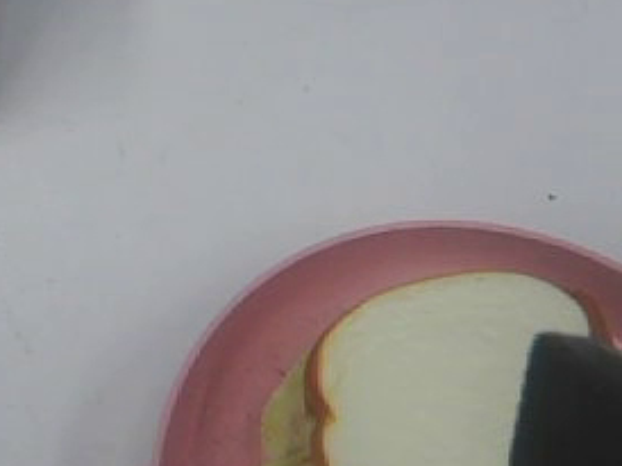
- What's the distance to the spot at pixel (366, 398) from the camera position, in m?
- About 0.368 meters from the camera.
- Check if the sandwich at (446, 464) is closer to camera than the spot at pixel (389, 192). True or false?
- True
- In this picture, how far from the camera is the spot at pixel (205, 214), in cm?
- Approximately 46.8 centimeters.
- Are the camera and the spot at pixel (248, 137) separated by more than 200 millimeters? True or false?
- True
